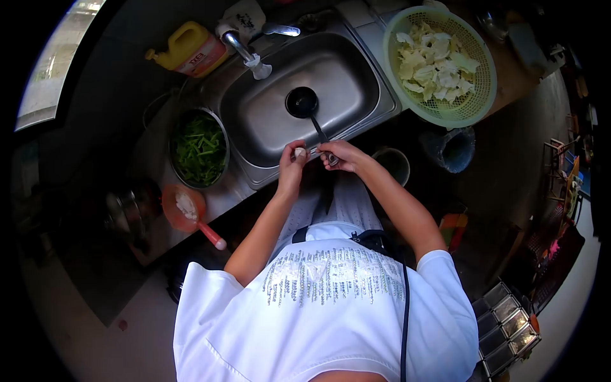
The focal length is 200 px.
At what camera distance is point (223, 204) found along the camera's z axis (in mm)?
642

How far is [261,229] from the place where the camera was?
386mm

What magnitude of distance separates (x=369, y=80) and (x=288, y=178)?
41.5 centimetres

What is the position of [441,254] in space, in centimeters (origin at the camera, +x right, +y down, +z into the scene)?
(23.5, 11.2, 27.3)

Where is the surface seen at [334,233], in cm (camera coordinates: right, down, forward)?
(6.0, 9.4, 43.4)

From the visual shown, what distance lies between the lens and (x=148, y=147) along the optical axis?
1.869 ft

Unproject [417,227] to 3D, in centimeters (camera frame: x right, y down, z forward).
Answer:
(21.0, 6.8, 32.9)

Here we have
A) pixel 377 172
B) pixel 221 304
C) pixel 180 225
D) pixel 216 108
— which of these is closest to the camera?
pixel 221 304

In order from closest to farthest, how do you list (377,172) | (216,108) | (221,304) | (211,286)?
(221,304) → (211,286) → (377,172) → (216,108)

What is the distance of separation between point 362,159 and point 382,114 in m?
0.21

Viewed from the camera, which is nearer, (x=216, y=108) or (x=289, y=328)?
(x=289, y=328)

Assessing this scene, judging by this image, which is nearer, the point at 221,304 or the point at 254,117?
the point at 221,304

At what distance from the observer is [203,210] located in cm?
63.6

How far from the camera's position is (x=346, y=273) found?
0.808ft

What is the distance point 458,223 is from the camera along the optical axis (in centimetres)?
102.9

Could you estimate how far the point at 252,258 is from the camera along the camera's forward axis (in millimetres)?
368

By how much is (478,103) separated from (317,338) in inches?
26.09

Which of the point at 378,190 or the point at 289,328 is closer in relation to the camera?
the point at 289,328

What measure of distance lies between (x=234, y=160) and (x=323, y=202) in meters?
0.35

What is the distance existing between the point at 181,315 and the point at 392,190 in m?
0.43

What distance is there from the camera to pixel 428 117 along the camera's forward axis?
413 mm

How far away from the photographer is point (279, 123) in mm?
696

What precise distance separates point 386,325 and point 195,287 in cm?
28.2
